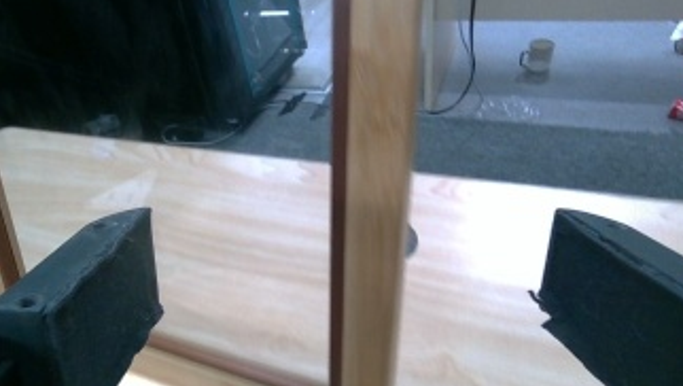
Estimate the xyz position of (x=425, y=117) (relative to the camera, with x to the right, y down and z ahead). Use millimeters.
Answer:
(307, -278, 1739)

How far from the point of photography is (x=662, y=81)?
173.2cm

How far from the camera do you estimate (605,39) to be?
2012mm

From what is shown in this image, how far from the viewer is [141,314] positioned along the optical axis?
8.1 centimetres

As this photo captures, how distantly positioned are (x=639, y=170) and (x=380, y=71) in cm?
152.7

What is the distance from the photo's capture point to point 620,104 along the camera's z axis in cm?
165.1

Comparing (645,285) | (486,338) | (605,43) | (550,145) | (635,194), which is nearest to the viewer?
(645,285)

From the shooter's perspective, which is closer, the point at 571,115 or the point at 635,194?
the point at 635,194

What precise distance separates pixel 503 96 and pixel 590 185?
537 mm

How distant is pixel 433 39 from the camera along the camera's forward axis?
1.560 metres

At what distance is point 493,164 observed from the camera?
1.495 m

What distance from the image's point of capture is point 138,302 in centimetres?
8.1

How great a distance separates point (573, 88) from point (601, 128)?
26.3cm

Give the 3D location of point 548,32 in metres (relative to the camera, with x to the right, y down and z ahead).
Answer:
(0.911, -0.708, 2.107)

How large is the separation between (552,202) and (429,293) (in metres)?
0.134

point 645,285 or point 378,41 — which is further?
point 378,41

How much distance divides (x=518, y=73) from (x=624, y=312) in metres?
1.992

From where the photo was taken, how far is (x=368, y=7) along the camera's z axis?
0.128 metres

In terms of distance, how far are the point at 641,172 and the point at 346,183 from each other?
1.518 metres

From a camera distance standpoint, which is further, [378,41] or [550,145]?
[550,145]

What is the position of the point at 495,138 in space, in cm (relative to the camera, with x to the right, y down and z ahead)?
(51.5, -18.2, 159.3)

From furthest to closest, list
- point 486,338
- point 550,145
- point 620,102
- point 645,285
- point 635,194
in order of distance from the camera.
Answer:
1. point 620,102
2. point 550,145
3. point 635,194
4. point 486,338
5. point 645,285

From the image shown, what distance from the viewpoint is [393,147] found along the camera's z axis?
140mm
